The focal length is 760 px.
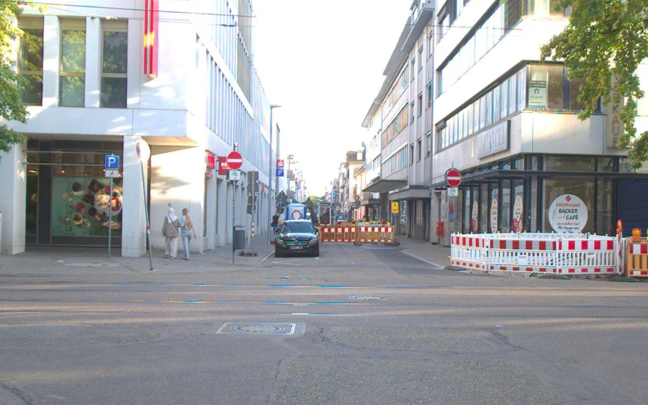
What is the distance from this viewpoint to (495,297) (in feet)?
51.4

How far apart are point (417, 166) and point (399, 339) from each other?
144 ft

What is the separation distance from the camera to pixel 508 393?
6.73 m

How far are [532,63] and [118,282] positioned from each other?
615 inches

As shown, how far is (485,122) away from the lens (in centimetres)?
3226

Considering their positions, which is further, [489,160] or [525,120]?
[489,160]

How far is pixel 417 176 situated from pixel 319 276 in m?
33.2

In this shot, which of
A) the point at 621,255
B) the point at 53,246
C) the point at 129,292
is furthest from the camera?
the point at 53,246

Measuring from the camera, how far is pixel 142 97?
25433 millimetres

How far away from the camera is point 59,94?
25.6m

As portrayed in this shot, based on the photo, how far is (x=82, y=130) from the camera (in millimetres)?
25391

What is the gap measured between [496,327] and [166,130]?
55.0 feet

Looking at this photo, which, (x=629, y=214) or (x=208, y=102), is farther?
(x=208, y=102)

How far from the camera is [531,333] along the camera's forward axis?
10.4 m

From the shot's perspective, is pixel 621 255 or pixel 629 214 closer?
pixel 621 255

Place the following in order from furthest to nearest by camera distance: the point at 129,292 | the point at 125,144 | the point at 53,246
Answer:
1. the point at 53,246
2. the point at 125,144
3. the point at 129,292

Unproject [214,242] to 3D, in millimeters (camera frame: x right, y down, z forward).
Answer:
(-4641, 1629, 32811)

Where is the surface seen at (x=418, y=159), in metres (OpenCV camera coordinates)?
(6.62, -2.93, 53.41)

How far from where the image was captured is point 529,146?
84.9ft

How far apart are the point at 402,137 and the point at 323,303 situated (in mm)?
50754

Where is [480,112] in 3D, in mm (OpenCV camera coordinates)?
(6924, -3778, 33428)

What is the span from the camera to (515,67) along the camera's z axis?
88.2ft

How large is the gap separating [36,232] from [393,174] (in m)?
45.2
